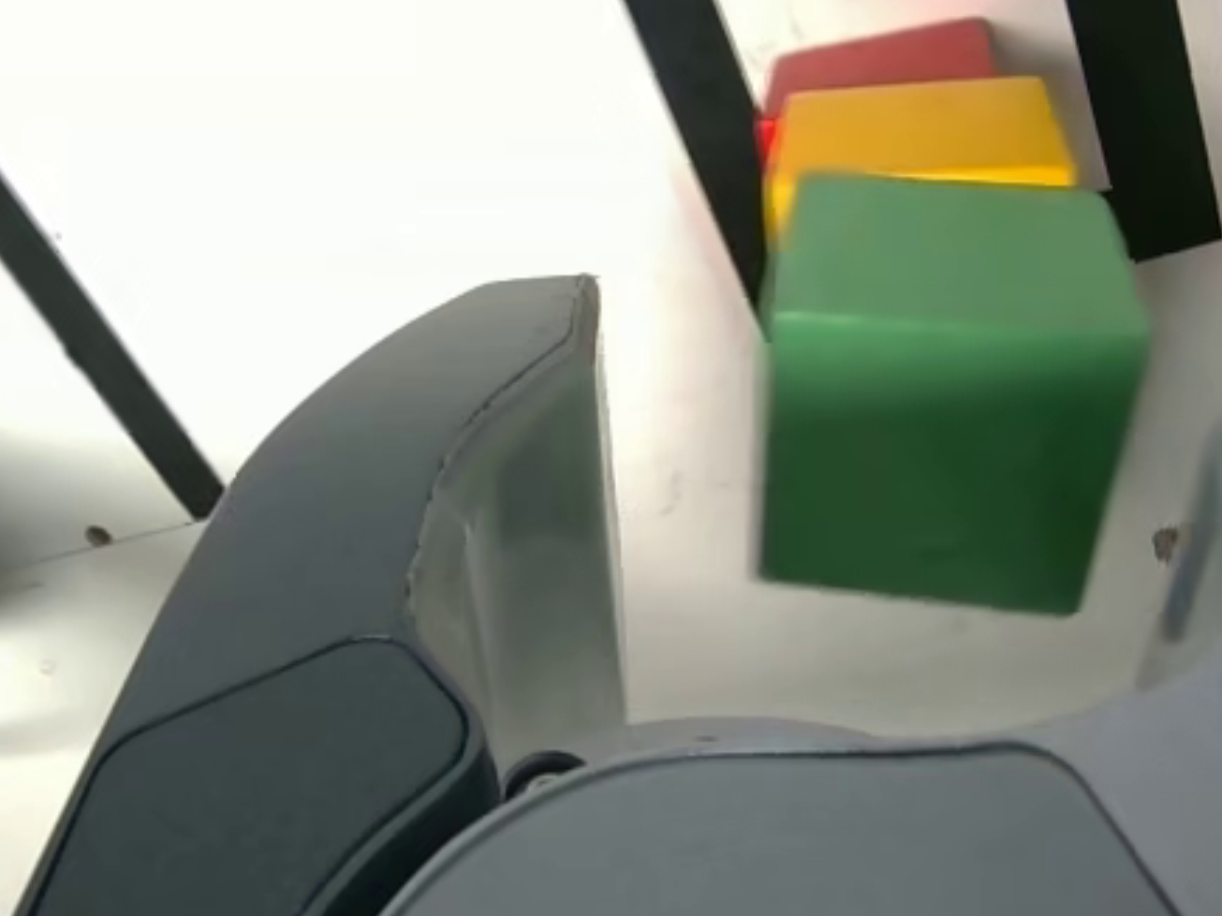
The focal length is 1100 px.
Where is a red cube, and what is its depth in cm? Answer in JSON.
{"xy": [883, 63], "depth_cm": 21.2}
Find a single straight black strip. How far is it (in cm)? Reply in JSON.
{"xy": [35, 265], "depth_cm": 29.8}
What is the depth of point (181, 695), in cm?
7.4
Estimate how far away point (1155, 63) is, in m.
0.21
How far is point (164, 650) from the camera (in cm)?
7.8
